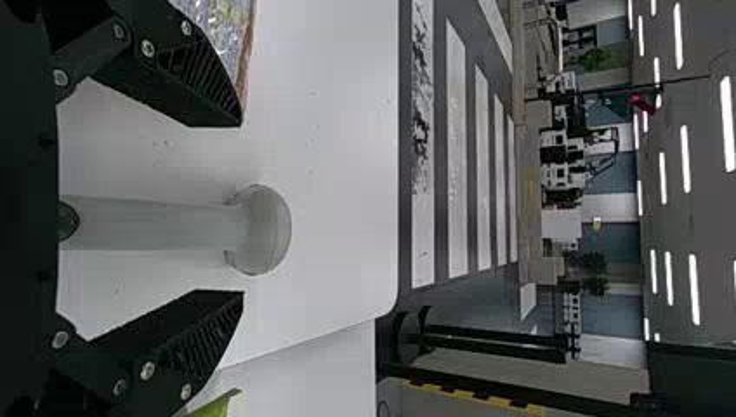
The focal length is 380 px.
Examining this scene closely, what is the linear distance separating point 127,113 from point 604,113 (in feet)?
42.99

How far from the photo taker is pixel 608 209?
44.795 feet

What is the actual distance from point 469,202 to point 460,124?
76.4 cm

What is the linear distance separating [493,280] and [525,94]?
3605mm

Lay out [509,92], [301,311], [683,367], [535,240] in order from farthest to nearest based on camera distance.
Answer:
1. [535,240]
2. [509,92]
3. [683,367]
4. [301,311]

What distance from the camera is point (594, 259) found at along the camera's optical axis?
525.63 inches

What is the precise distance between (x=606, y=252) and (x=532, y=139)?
344.14 inches

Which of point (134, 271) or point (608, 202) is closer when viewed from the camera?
point (134, 271)

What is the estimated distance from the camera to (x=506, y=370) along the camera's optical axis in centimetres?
234.5

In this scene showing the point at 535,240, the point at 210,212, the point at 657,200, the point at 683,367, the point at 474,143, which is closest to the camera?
the point at 210,212

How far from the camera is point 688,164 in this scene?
6.77m

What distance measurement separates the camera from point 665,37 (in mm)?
7779

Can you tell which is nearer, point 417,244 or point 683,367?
point 683,367

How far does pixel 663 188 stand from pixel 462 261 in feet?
26.44

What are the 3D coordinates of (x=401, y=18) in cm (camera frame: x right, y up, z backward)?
(18.2, 123.4, -245.6)

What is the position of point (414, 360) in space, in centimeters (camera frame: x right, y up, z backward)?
(24.8, -95.4, -233.5)

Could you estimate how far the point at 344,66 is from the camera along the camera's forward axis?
48.1cm

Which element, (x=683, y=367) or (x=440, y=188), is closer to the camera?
(x=683, y=367)

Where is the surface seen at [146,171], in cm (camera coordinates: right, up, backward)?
(-15.9, 2.5, -26.3)

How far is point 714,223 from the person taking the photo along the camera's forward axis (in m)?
5.58

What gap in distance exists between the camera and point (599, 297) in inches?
524.37

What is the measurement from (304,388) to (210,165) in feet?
1.00

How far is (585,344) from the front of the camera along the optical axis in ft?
43.38
